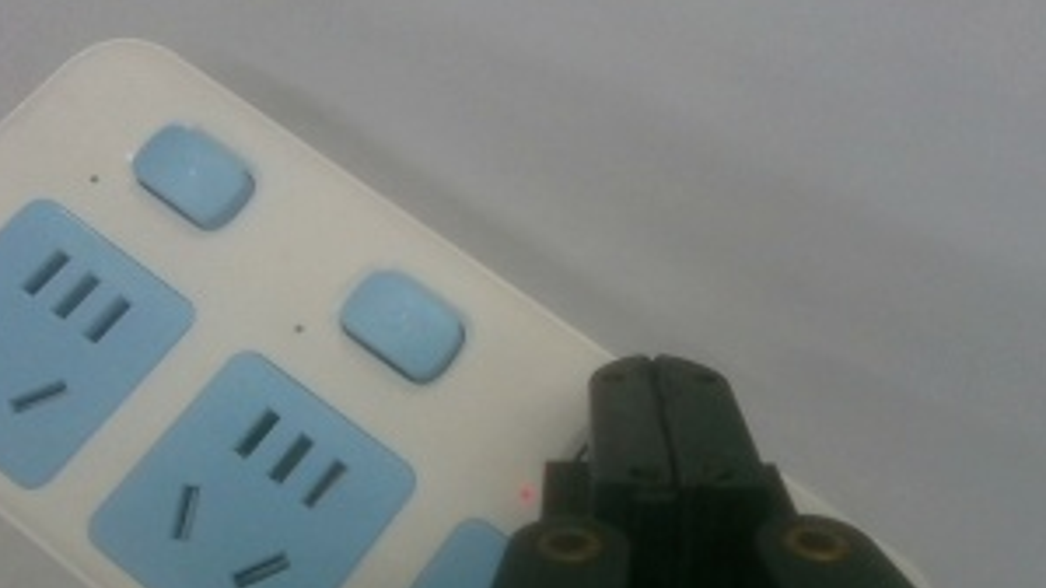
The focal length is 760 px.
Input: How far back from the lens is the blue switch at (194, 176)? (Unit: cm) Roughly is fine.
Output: Depth: 12 centimeters.
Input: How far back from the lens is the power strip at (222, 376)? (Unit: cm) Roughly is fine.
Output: Depth: 11 centimeters.
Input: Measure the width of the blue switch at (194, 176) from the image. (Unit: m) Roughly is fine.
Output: About 0.01 meters across.
